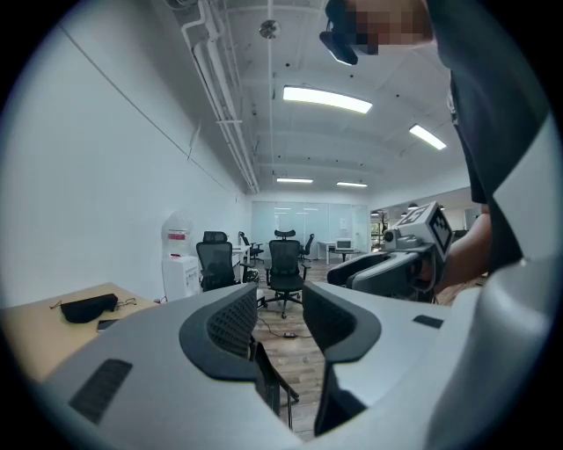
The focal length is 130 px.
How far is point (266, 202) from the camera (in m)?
5.346
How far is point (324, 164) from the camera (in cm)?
461.6
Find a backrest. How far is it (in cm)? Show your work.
Location: (284, 252)
Endpoints: (271, 257), (297, 257)
Apparent span = 297 - 271 = 26 px
True span ≈ 44.4 cm
Depth = focal length * true span / apparent span = 130 * 44.4 / 26 = 222.0 cm
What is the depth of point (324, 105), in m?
2.244
